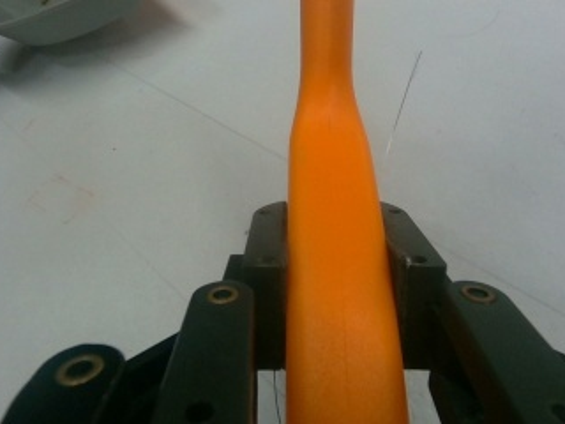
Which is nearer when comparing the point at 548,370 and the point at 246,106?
the point at 548,370

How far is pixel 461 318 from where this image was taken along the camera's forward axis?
0.063 m

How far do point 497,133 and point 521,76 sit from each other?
1.85 inches

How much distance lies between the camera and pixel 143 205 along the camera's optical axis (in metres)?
0.225

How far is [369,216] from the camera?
0.089 metres

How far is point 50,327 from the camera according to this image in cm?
19.3

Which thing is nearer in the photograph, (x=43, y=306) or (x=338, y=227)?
(x=338, y=227)

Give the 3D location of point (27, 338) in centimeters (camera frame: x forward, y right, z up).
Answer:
(19.3, -12.7, -6.3)

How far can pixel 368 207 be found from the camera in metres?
0.090

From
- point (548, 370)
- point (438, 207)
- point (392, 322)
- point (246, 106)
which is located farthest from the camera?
point (246, 106)

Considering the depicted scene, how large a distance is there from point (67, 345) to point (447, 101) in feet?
0.779

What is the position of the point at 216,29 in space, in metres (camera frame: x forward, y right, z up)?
(0.314, -0.054, 0.150)

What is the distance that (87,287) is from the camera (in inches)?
7.95

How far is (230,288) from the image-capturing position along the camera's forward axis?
73 millimetres

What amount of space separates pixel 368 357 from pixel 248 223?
0.137 meters

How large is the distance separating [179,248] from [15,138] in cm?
18.6

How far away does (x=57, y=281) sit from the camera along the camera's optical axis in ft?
0.684
